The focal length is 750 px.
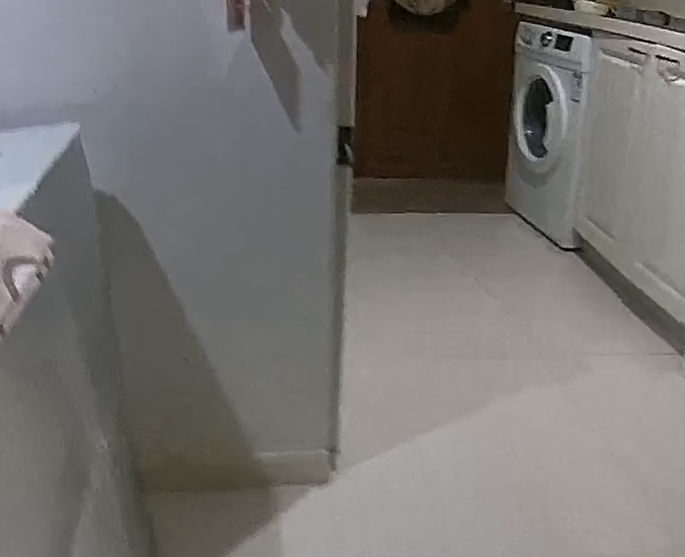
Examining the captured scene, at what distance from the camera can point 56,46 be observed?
1106mm

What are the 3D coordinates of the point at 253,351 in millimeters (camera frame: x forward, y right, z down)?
(1369, -161, 132)

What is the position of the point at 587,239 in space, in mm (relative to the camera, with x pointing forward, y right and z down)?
(2623, 873, -162)

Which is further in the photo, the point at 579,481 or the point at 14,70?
the point at 579,481

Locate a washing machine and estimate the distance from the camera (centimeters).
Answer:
[549,130], 280.5 centimeters

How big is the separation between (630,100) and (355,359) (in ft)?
4.035

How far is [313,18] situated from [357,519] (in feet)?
2.972

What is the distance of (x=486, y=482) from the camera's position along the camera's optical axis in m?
1.514

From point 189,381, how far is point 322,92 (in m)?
0.575

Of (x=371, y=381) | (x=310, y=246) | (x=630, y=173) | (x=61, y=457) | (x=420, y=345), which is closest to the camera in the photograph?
(x=61, y=457)

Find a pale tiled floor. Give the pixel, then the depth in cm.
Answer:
(478, 444), 163.9 cm

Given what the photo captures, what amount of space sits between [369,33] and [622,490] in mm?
2304

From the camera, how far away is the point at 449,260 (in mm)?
2662

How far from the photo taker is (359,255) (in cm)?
267.4

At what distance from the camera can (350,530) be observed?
4.470 feet

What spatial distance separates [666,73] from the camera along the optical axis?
203.6 centimetres

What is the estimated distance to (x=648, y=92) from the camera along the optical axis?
84.73 inches

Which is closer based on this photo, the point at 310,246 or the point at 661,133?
the point at 310,246

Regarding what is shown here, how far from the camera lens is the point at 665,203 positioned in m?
2.107
